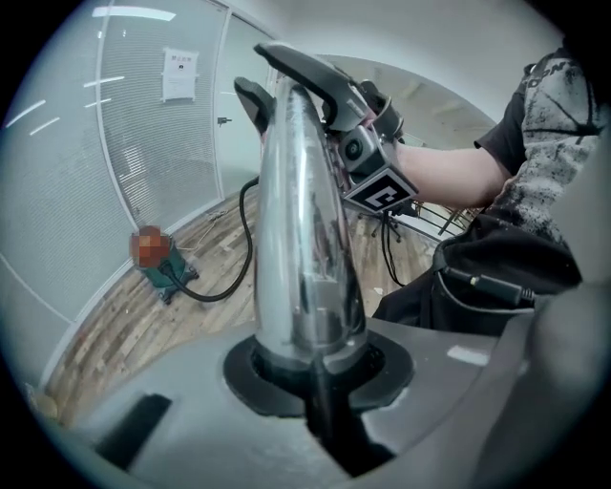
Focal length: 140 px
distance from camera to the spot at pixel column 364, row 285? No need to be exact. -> 1.2 meters.
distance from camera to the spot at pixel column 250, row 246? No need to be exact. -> 1.3 meters.
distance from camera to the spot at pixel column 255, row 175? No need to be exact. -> 2.3 meters.
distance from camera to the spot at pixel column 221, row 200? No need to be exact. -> 1.7 meters.
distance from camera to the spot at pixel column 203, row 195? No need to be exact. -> 1.5 meters.
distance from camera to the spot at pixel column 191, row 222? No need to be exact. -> 1.4 meters.
